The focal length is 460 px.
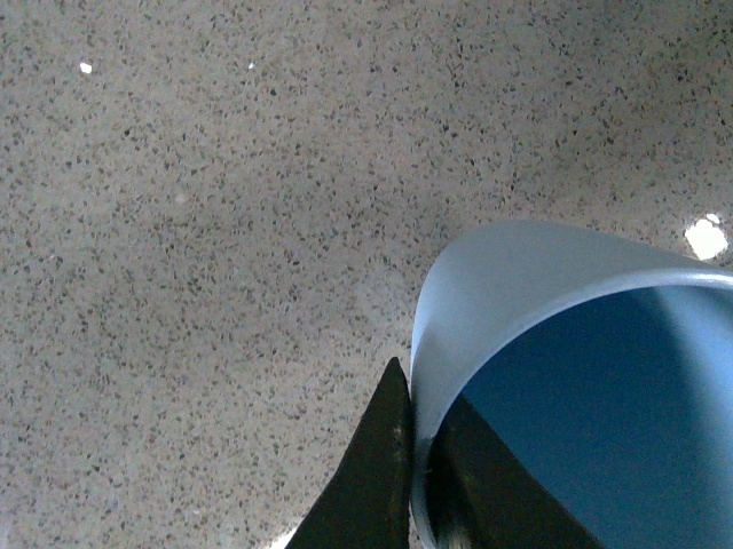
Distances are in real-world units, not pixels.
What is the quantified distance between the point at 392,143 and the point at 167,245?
0.356 feet

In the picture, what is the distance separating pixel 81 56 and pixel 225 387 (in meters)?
0.154

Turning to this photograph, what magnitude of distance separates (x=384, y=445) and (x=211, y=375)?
0.507 feet

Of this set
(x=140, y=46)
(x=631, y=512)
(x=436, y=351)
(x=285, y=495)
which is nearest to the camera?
(x=436, y=351)

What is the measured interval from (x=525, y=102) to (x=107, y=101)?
18.2 cm

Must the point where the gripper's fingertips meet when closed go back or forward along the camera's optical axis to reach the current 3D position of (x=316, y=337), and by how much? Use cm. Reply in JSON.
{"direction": "forward", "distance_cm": 10.7}

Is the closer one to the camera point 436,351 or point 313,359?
point 436,351

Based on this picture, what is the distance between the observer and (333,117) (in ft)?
0.652

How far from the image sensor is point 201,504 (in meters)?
0.214

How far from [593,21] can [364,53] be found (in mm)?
104

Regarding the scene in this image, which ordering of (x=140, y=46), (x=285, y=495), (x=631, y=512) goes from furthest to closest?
(x=285, y=495)
(x=140, y=46)
(x=631, y=512)

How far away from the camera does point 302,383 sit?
211mm

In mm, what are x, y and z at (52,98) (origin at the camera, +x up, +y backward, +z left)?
(77, -192, 133)

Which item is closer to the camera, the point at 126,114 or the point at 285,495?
the point at 126,114

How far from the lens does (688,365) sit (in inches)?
4.61

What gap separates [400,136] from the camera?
0.660 feet

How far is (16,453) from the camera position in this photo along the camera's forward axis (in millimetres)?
205

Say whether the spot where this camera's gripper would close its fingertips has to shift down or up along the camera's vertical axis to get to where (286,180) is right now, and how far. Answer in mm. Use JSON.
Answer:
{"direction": "up", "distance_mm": 66}

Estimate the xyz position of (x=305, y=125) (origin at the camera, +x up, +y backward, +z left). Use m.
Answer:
(0.068, -0.198, 0.026)

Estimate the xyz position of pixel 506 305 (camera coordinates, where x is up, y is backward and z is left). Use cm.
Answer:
(-0.4, -7.8, -2.4)

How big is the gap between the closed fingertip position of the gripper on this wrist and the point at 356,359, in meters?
0.111

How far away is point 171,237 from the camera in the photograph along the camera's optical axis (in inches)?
7.86

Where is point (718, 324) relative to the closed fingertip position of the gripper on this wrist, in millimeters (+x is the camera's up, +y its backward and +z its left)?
(11, -3, -73)

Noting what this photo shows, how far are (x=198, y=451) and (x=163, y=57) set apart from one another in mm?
175

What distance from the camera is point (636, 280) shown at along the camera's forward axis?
0.221 feet

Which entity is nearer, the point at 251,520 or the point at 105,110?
the point at 105,110

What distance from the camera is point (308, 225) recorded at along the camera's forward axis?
20.3 centimetres
